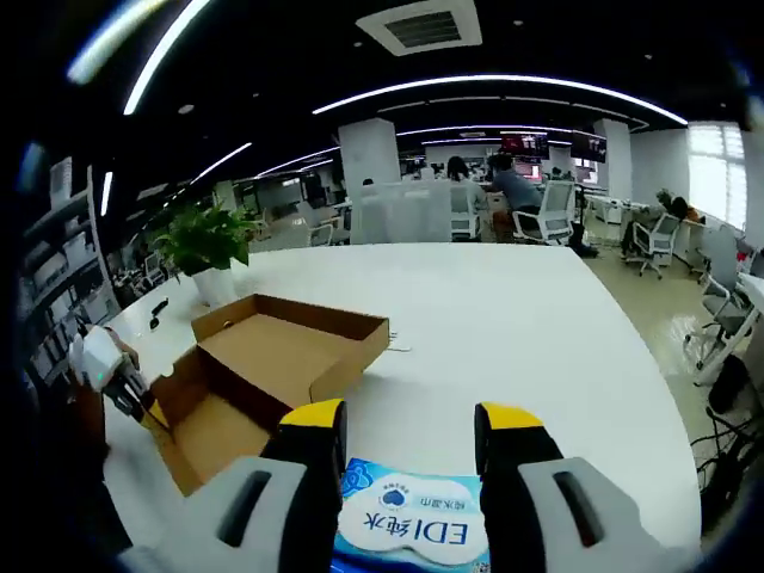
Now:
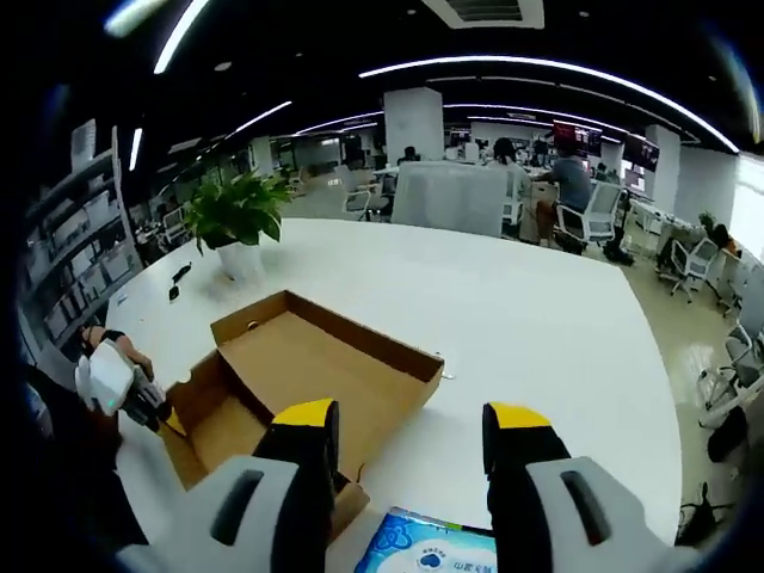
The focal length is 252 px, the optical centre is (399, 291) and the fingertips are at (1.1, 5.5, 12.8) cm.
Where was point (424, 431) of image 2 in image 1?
[386, 396]
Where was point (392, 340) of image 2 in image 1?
[346, 312]
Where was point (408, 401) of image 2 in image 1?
[360, 359]
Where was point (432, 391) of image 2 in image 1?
[383, 347]
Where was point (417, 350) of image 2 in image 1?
[366, 315]
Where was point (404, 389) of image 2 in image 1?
[356, 351]
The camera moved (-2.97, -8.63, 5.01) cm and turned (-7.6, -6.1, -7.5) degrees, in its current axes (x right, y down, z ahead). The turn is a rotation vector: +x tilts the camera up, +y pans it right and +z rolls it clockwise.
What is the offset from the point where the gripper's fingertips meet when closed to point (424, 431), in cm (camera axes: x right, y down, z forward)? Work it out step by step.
Same point in image 1: (386, 396)
Lens distortion: too large to triangulate
Depth by eye ≈ 29.5 cm
Right of the camera ≈ 3.3 cm
Down from the camera ≈ 18.4 cm
Offset = (right, down, depth) − fingertips = (3.3, 18.4, 29.5) − (1.1, 5.5, 12.8) = (2.2, 12.9, 16.7) cm
Would the fingertips close on that exact spot? no
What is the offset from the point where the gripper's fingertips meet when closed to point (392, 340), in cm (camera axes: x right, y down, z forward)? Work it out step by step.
Same point in image 1: (346, 312)
Lens distortion: small
Without the rotation = (346, 312) rotated by (7.6, 6.1, 7.5) degrees = (373, 273)
Disparity in y = 273 − 340 = -67 px
Pixels from centre = 273 − 291 = -18 px
Depth = (focal length × move down − pixels from centre × move ahead) / disparity = (252 × (-8.63) − (-18) × 5.01) / (-67) = (-2174.76 − (-90.18)) / (-67) = -2084.58 / (-67) = 31.1 cm
Right of the camera = (x − centre x) × depth / focal length = (392 − 399) × 31.1 / 252 = -0.9 cm
Down from the camera = (y − centre y) × depth / focal length = (340 − 291) × 31.1 / 252 = 6.0 cm
Offset = (right, down, depth) − fingertips = (-0.9, 6.0, 31.1) − (1.1, 5.5, 12.8) = (-2.0, 0.5, 18.3) cm
Would the fingertips close on that exact spot? no
